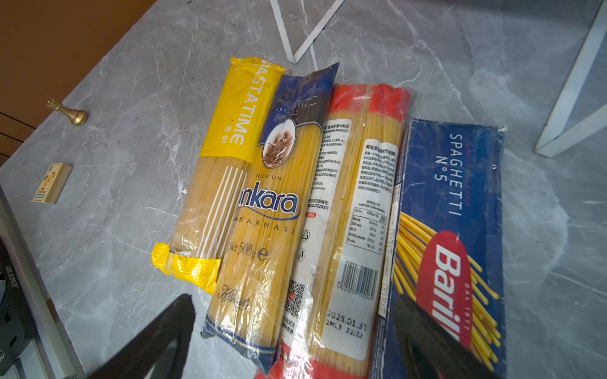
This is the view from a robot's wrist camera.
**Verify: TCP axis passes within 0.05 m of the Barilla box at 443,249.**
Nope.

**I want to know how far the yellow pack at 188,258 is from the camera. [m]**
Approximately 0.197 m.

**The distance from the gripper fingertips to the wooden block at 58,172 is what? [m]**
Approximately 0.443 m.

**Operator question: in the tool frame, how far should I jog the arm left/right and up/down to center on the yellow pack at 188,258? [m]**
Left by 0.097 m / down by 0.059 m.

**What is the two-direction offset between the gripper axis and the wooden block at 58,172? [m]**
Left by 0.366 m / down by 0.048 m.

